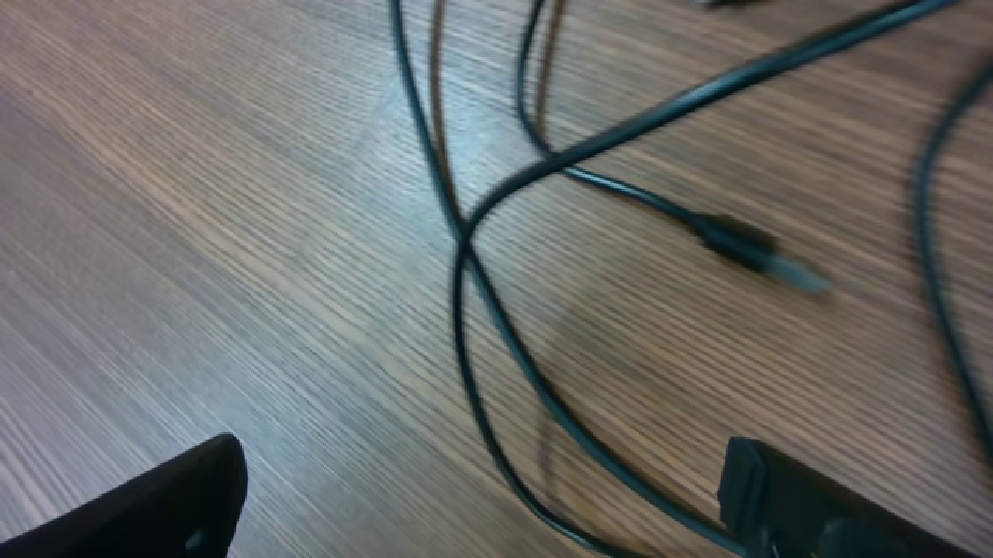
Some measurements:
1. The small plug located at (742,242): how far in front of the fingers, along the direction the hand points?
around 0.06 meters
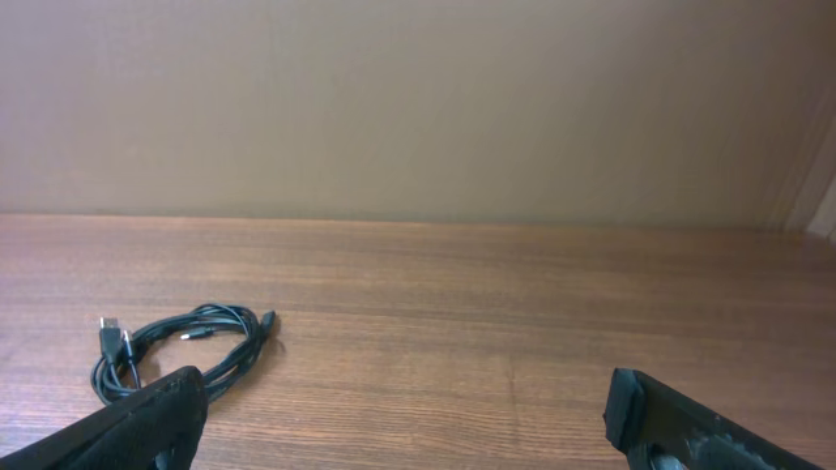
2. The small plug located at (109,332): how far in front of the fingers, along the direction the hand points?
around 0.21 meters
